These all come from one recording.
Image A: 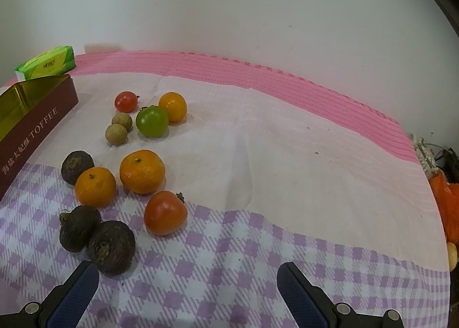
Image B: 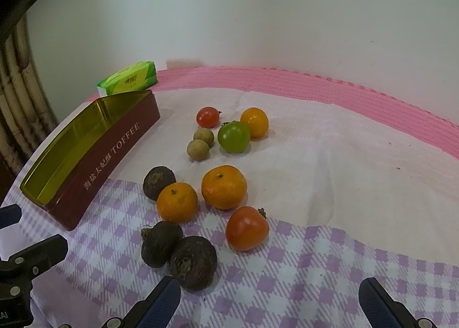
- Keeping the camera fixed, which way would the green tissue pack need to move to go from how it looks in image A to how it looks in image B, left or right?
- right
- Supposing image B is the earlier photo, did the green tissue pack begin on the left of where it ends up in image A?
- no
